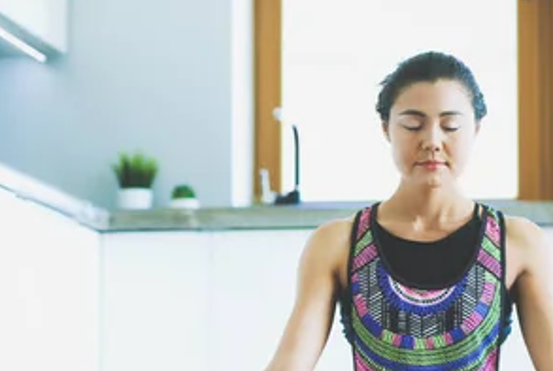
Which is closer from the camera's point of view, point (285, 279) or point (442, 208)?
point (442, 208)

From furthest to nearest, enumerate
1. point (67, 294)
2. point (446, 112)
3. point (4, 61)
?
point (4, 61), point (67, 294), point (446, 112)

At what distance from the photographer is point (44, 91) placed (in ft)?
17.0

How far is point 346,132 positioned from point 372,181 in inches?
6.5

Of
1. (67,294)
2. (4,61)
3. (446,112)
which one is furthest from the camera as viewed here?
(4,61)

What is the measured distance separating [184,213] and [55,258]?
0.44 metres

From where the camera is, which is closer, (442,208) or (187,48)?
(442,208)

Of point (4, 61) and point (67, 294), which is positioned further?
point (4, 61)

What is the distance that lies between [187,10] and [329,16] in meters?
0.44

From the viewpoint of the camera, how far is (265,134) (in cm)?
526

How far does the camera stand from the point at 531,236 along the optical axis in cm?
301

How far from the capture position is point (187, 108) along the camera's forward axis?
5087mm

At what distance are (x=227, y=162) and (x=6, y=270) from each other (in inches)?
46.8

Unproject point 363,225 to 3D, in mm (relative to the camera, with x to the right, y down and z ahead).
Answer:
(147, 67, 3038)

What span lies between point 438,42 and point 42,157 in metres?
1.20

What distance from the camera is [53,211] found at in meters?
4.32

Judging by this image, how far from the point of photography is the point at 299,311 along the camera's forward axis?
9.75ft

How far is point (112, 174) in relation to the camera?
512 cm

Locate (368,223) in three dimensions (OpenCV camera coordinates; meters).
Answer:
(0.16, 0.06, 3.04)

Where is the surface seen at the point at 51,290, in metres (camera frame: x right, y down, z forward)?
(-0.54, 0.25, 4.28)

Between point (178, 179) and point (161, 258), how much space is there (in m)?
0.43

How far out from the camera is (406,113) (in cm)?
295

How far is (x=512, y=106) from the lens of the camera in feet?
16.8
